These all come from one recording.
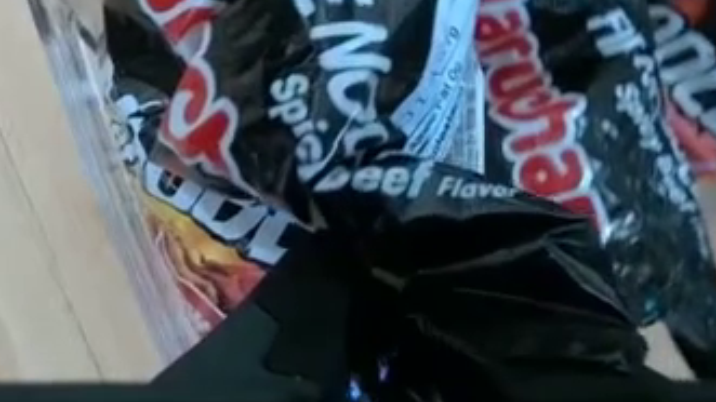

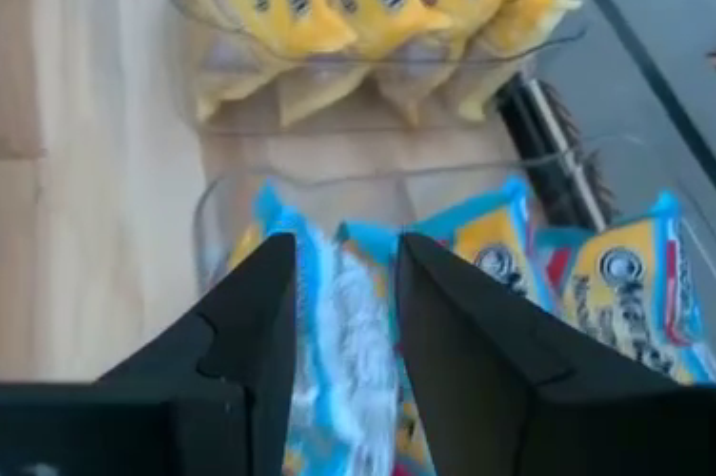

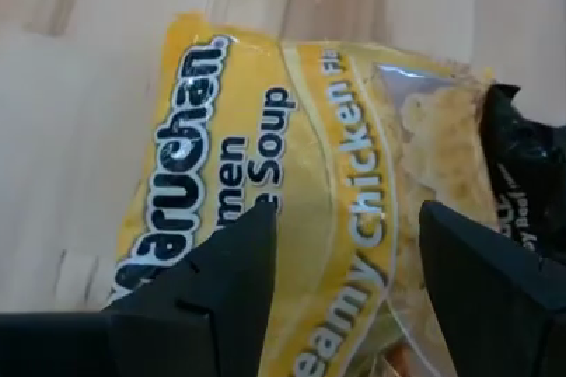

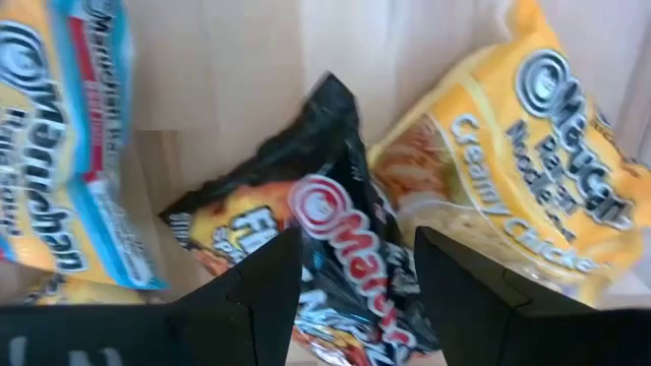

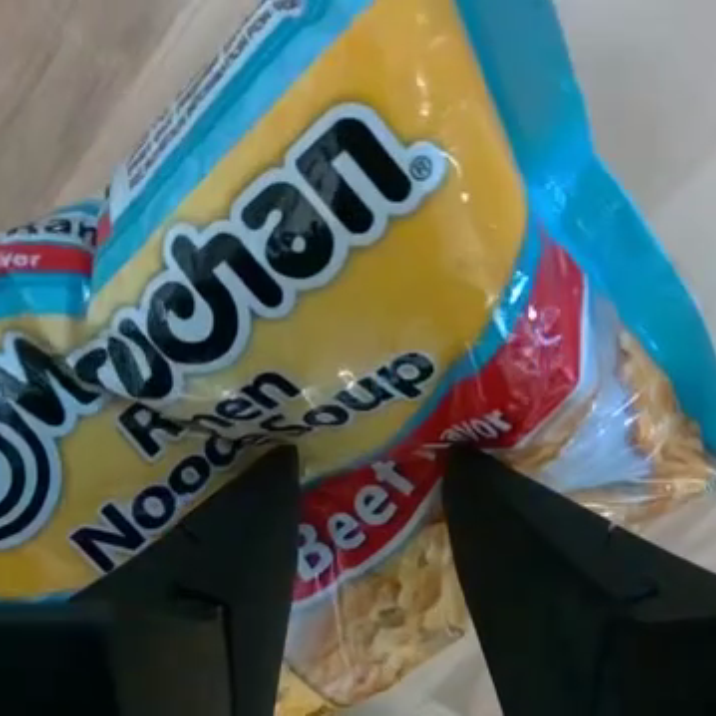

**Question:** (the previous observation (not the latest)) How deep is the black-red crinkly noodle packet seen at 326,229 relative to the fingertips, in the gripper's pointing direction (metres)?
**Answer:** 0.010 m

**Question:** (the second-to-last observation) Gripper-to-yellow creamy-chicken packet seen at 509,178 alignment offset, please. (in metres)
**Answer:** 0.055 m to the right, 0.014 m up

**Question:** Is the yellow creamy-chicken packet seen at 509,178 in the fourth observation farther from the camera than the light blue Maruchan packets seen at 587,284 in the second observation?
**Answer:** No

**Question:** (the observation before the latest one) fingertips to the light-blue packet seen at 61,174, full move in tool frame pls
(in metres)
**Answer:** 0.109 m to the left, 0.018 m up, 0.014 m forward

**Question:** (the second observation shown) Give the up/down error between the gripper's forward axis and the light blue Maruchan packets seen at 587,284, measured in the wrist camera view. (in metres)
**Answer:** 0.115 m down

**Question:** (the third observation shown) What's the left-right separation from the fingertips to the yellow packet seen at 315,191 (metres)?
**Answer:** 0.008 m to the left

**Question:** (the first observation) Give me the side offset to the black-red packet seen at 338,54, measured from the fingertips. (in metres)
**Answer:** 0.007 m to the left

